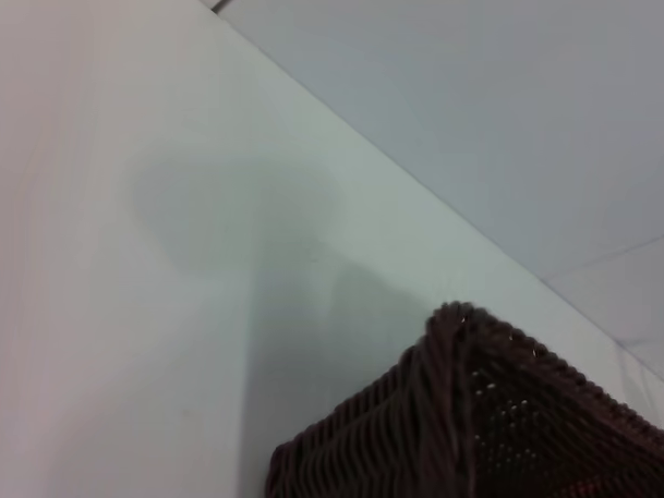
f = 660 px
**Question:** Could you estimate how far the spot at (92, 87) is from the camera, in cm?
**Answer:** The spot at (92, 87) sits about 29.5 cm away.

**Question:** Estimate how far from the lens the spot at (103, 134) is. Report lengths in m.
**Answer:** Its depth is about 0.288 m.

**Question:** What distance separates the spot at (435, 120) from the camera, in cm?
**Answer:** The spot at (435, 120) sits about 45.2 cm away.

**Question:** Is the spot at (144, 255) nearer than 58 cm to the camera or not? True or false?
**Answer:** true

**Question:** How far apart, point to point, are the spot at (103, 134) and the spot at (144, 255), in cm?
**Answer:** 5.7 cm or so.

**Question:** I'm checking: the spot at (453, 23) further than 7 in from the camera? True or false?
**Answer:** true

